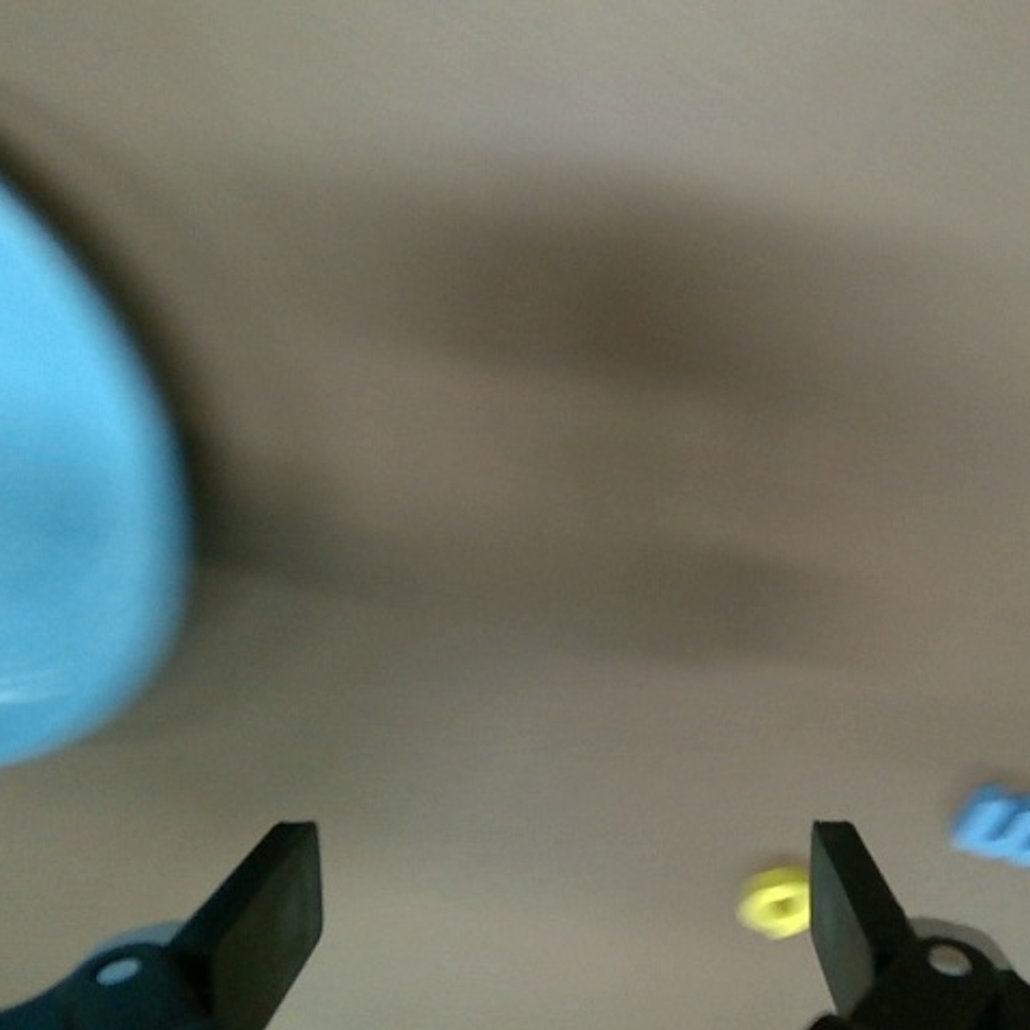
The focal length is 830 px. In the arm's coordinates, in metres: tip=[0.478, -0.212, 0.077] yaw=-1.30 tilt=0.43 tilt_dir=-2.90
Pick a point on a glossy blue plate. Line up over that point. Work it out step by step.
Glossy blue plate: at (24, 539)
Where the gripper would land: (586, 594)
Offset right in the image ≈ -0.150 m
Offset up in the image ≈ 0.024 m
Image right, in the arm's axes = (cos(yaw), sin(yaw)) = (cos(-1.30), sin(-1.30)) = (0.267, -0.964)
Image up, in the arm's axes = (-sin(yaw), cos(yaw)) = (0.964, 0.267)
Move = offset right · image right + offset up · image up = -0.150 · (0.267, -0.964) + 0.024 · (0.964, 0.267) = (-0.017, 0.151) m
Target = tip + move = (0.478, -0.212) + (-0.017, 0.151) = (0.461, -0.061) m
Distance to move = √((-0.017)² + 0.151²) = 0.152 m
Lined up before moving (within 0.02 m)? 0.152 ≥ 0.02, so no
